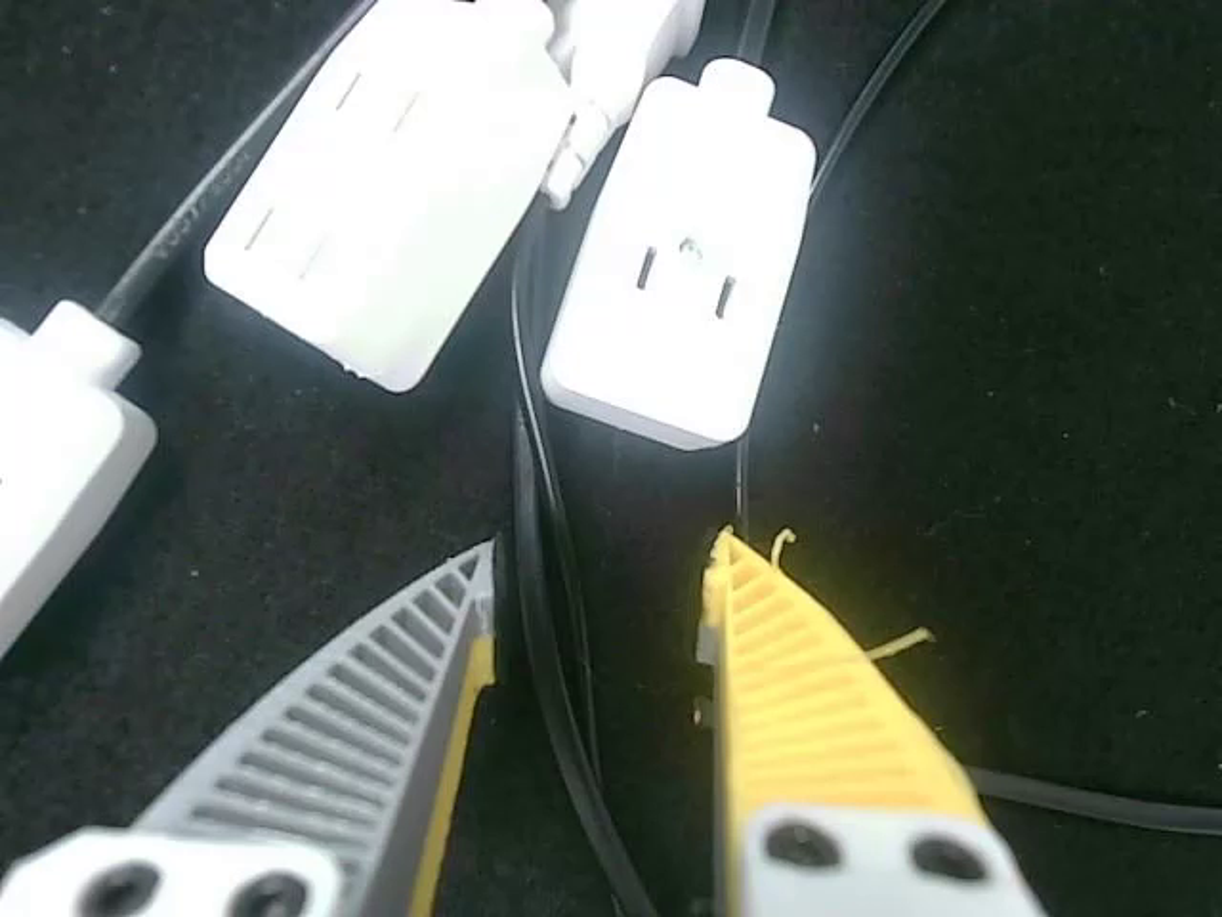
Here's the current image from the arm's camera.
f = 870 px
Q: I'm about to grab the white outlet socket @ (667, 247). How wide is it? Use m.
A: Best guess: 0.031 meters.
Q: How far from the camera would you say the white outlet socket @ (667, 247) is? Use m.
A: Somewhere near 0.126 meters.
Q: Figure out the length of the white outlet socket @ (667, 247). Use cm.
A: Probably 5.9 centimeters.
